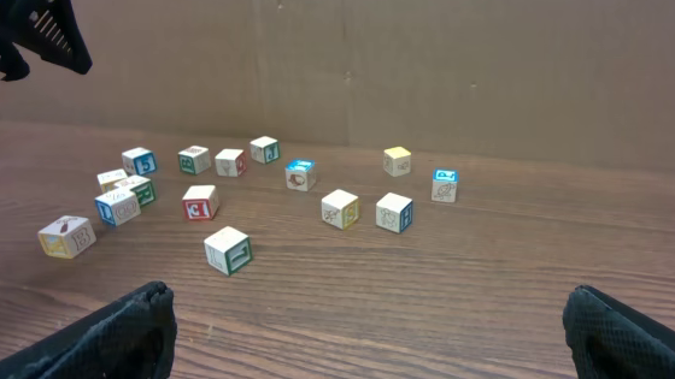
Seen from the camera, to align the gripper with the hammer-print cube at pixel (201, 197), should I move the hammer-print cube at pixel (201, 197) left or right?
Right.

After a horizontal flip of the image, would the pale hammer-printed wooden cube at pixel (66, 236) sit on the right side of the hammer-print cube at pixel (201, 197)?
Yes.

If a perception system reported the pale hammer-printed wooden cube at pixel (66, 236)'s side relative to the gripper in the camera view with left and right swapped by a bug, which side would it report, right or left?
Right.

